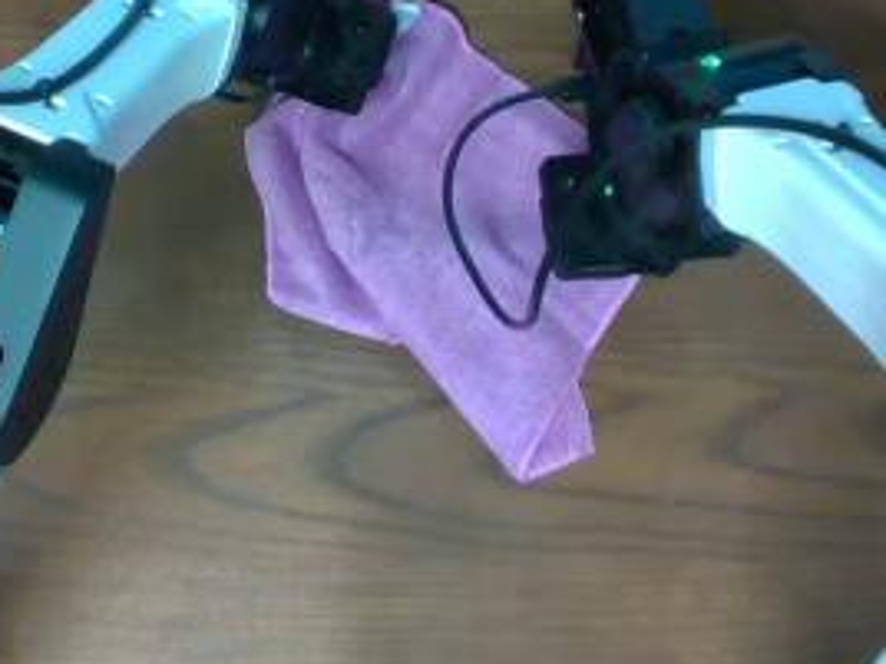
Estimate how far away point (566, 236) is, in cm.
81.8
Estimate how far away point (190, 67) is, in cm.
67.0
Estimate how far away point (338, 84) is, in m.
0.876
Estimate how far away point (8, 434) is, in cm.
55.3
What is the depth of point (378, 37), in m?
0.867
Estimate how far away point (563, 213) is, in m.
0.821
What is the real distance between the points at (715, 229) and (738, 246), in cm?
1.5
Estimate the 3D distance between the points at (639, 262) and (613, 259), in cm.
1.4
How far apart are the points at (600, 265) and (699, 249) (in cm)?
5.6
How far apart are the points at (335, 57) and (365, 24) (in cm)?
2.6
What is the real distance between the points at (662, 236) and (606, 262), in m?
0.048
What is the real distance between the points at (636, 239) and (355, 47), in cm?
19.9
